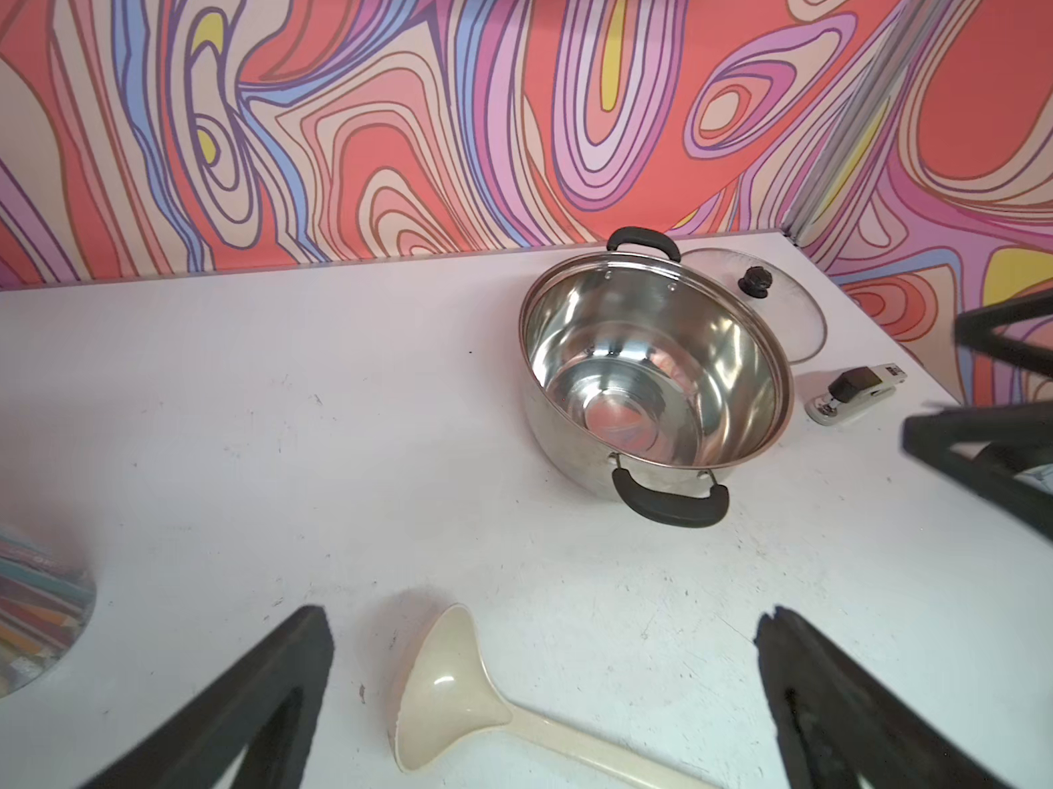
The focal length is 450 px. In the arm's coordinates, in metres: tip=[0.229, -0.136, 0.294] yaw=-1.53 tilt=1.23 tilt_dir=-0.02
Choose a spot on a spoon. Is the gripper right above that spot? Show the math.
Spoon: pixel (452, 701)
Where the gripper would land: (479, 767)
Gap right in the picture ≈ -0.023 m
Gap up in the picture ≈ 0.035 m
Picture right, in the arm's axes = (cos(yaw), sin(yaw)) = (cos(-1.53), sin(-1.53)) = (0.041, -0.999)
Picture up, in the arm's axes = (-sin(yaw), cos(yaw)) = (0.999, 0.041)
Move = gap right · picture right + gap up · picture up = -0.023 · (0.041, -0.999) + 0.035 · (0.999, 0.041) = (0.034, 0.024) m
Goal = tip + move = (0.229, -0.136) + (0.034, 0.024) = (0.263, -0.112) m
Distance to move = √(0.034² + 0.024²) = 0.042 m
Lined up (within 0.02 m)? 0.042 ≥ 0.02, so no
